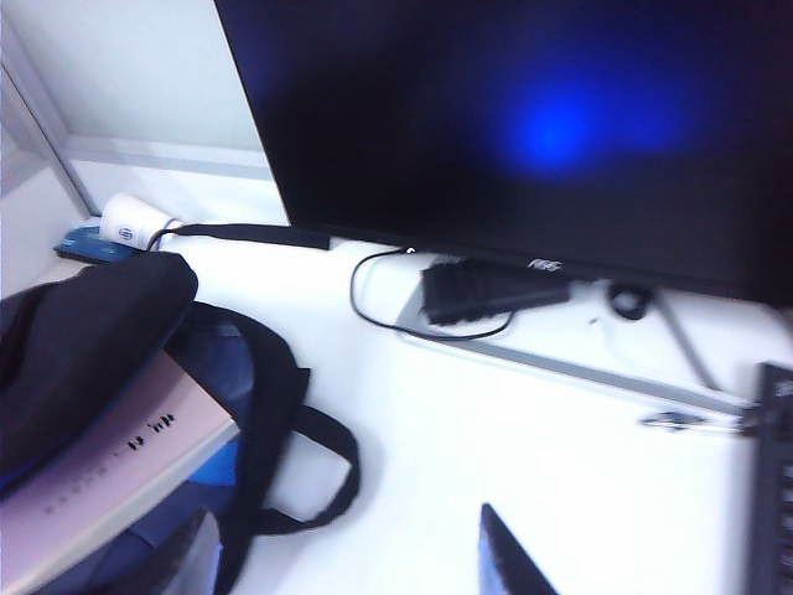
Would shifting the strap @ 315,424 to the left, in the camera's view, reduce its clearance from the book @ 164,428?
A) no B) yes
B
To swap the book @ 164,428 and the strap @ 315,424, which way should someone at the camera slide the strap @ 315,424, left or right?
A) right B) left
B
